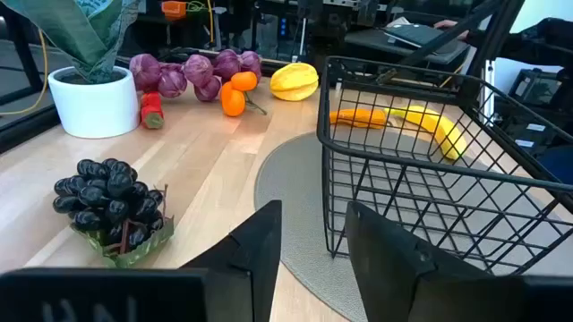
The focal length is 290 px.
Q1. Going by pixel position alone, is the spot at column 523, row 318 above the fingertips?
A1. No.

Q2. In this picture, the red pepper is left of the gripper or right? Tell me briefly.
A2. Left, I think.

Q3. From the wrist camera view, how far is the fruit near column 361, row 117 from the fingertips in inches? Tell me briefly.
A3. Looks like 16.2in.

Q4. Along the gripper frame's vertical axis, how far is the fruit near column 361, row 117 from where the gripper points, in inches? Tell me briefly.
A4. You'd move 1.5in down.

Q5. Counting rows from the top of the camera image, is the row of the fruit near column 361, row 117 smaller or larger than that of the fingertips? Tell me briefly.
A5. The row number is smaller for the fruit near column 361, row 117.

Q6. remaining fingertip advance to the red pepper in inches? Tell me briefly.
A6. That'd be 12.6in.

